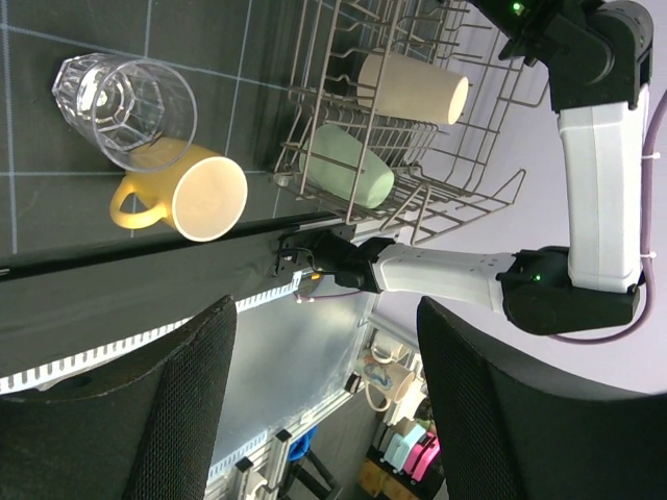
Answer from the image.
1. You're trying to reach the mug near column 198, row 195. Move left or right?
Left.
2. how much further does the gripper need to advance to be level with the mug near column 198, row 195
About 186 mm.
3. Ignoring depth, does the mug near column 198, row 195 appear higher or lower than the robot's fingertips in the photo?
Higher.
